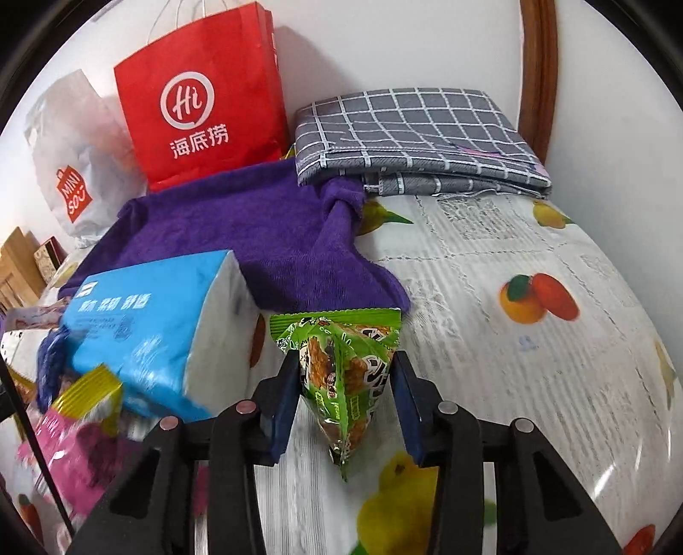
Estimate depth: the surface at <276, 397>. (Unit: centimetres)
The depth is 8.0 cm.
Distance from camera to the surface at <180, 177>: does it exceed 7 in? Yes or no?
Yes
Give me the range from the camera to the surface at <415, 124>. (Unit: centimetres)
It's about 32.0 cm away.
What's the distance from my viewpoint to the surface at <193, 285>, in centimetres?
11.6 cm.
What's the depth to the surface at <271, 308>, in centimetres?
That's 17.6 cm.
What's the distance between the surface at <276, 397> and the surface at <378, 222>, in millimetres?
Around 196 mm.
